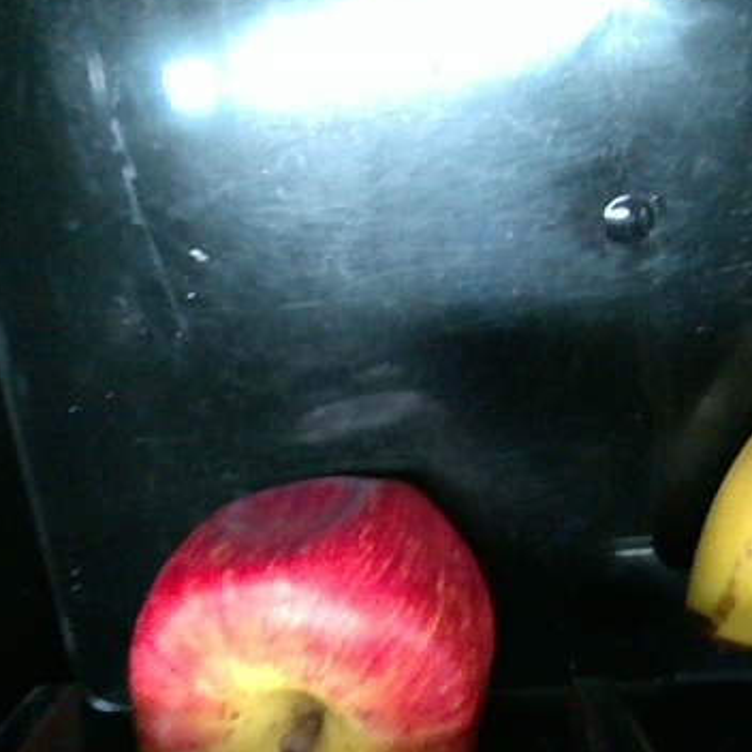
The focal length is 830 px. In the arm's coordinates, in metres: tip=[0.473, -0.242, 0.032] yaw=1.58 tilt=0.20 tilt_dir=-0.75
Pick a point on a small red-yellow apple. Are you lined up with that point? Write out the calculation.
Small red-yellow apple: at (312, 699)
Going straight down, the gripper lands at: (330, 700)
Offset right in the image ≈ 0.001 m
Offset up in the image ≈ 0.014 m
Image right, in the arm's axes = (cos(yaw), sin(yaw)) = (cos(1.58), sin(1.58)) = (-0.009, 1.000)
Image up, in the arm's axes = (-sin(yaw), cos(yaw)) = (-1.000, -0.009)
Move = offset right · image right + offset up · image up = 0.001 · (-0.009, 1.000) + 0.014 · (-1.000, -0.009) = (-0.014, 0.001) m
New position = tip + move = (0.473, -0.242) + (-0.014, 0.001) = (0.459, -0.241) m
Length of the move = √((-0.014)² + 0.001²) = 0.014 m
Lined up (within 0.02 m)? 0.014 < 0.02, so yes
